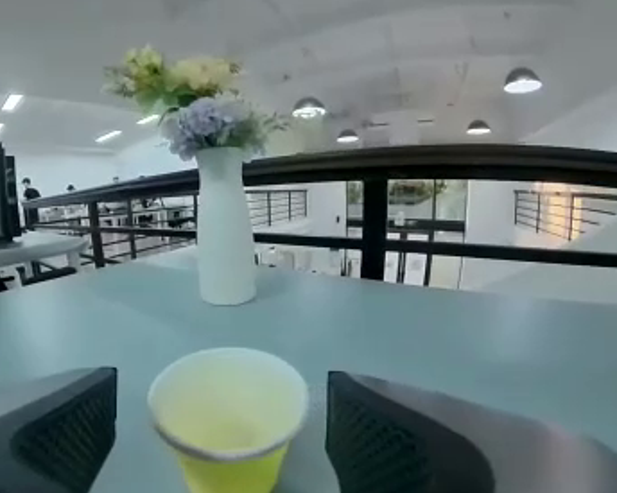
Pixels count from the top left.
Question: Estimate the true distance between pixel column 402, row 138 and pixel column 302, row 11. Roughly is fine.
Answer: 11 feet

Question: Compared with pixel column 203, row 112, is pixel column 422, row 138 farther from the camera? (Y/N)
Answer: Y

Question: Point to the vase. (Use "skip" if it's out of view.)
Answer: column 225, row 250

